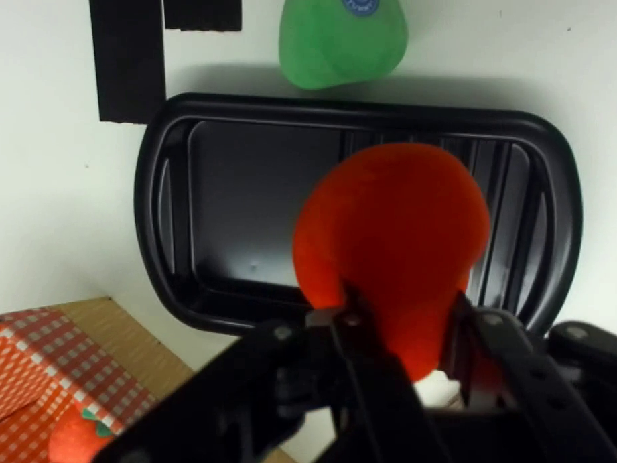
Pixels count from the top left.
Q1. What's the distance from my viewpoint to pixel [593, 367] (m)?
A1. Pixel [593, 367] sits about 0.112 metres away.

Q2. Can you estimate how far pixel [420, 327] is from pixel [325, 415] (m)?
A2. Somewhere around 0.243 metres.

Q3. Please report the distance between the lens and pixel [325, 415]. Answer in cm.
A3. That's 35.9 centimetres.

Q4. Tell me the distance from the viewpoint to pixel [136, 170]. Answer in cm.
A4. Somewhere near 30.2 centimetres.

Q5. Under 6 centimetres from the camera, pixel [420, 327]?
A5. no

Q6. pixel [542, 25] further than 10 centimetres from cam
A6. yes

